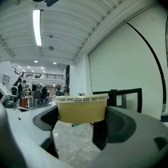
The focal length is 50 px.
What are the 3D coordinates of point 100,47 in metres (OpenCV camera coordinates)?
(0.527, -1.132, 1.317)

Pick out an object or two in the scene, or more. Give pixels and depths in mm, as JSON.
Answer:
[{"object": "container", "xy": [81, 107], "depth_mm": 92}]

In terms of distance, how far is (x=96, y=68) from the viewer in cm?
149.6

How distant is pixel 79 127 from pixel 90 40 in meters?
2.768

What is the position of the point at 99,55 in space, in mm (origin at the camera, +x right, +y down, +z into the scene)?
(494, -857, 1354)

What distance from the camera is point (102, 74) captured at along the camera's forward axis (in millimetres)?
1295

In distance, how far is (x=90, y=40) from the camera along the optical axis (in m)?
1.341

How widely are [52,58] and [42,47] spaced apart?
770 millimetres

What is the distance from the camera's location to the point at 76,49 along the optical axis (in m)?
1.899

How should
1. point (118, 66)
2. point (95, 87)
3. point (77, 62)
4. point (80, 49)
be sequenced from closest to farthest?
point (118, 66) → point (95, 87) → point (80, 49) → point (77, 62)

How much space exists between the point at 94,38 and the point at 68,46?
1087 millimetres

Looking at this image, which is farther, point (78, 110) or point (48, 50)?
point (48, 50)

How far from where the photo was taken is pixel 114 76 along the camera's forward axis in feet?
3.292

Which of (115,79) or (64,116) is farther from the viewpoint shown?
(115,79)

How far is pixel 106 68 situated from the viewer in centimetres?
118.4

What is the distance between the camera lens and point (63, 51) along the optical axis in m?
1.908

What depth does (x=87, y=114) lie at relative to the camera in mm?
92

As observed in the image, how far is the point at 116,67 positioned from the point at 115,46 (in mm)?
515
